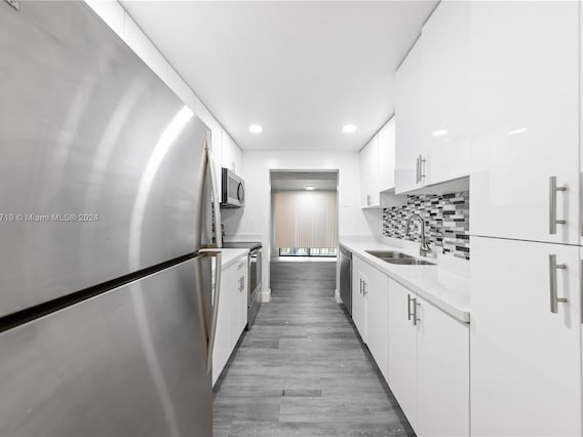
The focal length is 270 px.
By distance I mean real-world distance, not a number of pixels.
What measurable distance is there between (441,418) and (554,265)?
866mm

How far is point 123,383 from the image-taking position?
24.1 inches

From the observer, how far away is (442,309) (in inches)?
44.5

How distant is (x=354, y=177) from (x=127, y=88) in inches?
145

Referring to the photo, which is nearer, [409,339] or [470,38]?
[470,38]

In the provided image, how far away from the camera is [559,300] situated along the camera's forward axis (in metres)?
0.64

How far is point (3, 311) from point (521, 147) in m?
1.16

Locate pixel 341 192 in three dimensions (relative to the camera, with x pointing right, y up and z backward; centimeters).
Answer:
(75, 39, -403)

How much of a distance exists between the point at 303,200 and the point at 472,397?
206 inches

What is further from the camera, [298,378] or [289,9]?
[298,378]

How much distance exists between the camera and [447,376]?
3.59 ft

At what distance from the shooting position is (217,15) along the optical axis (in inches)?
55.7

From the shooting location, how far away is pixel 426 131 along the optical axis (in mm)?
1465

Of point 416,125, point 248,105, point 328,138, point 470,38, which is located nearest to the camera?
point 470,38

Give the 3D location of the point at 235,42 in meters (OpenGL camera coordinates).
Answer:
(-0.33, 1.06, -1.62)

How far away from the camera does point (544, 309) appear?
2.27 feet

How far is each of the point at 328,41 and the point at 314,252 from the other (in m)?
5.44

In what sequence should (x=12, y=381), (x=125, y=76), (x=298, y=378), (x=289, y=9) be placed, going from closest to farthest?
(x=12, y=381), (x=125, y=76), (x=289, y=9), (x=298, y=378)

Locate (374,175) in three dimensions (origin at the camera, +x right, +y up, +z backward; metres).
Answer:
(1.01, 0.52, -3.28)

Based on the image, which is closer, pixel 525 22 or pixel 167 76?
pixel 525 22

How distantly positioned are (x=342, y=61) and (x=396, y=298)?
156 cm

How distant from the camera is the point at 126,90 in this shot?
0.62 meters

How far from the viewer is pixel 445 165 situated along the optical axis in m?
1.24
